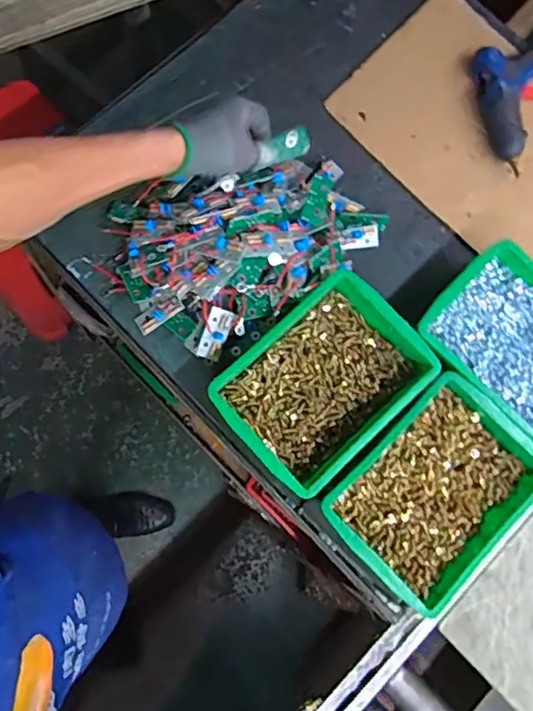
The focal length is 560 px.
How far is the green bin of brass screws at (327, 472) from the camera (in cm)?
71.3
